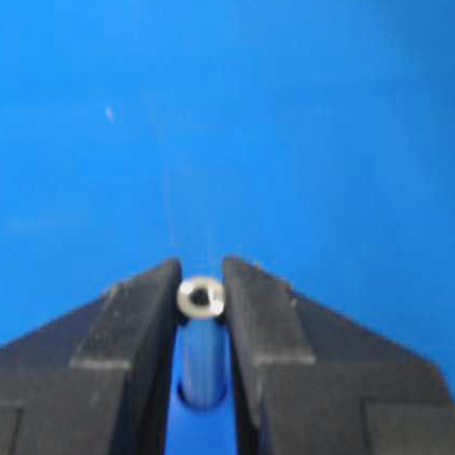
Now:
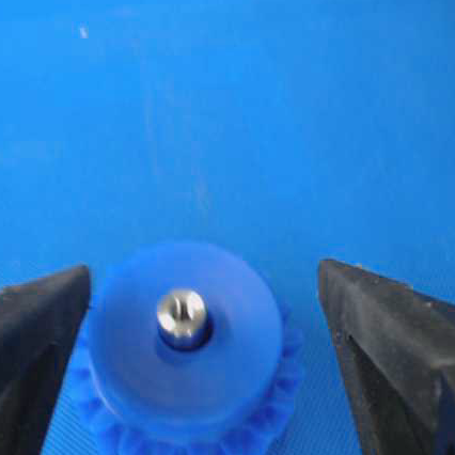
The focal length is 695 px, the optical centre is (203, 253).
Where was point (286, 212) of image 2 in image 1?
[292, 276]
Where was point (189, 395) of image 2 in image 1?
[204, 454]
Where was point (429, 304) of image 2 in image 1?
on the gripper
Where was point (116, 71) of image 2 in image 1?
[136, 141]
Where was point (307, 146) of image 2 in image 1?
[312, 214]
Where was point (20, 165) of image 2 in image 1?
[46, 230]
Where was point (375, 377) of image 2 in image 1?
on the gripper
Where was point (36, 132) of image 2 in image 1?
[61, 199]
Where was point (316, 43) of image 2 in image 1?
[321, 116]
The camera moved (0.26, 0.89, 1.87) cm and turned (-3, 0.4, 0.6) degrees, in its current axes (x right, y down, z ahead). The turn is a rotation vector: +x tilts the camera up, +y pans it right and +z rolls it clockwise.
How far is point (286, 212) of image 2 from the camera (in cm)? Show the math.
In image 1: (292, 276)
Lens distortion: small
Without the rotation = (292, 276) rotated by (3, -0.4, -0.6) degrees = (287, 239)
Parallax in y = 239 - 212 = 27 px
Pixels from centre = 239 - 253 = -14 px
Depth = (focal length * move down - pixels from centre * move ahead) / parallax = (695 * 0.89 - (-14) * 1.87) / 27 = (618.55 - (-26.18)) / 27 = 644.73 / 27 = 23.9 cm
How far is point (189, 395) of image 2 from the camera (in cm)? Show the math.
In image 1: (204, 454)
Lens distortion: small
Without the rotation = (204, 454) rotated by (3, -0.4, -0.6) degrees = (201, 415)
Parallax in y = 415 - 395 = 20 px
Pixels from centre = 415 - 253 = 162 px
Depth = (focal length * move down - pixels from centre * move ahead) / parallax = (695 * 0.89 - 162 * 1.87) / 20 = (618.55 - 302.94) / 20 = 315.61 / 20 = 15.8 cm
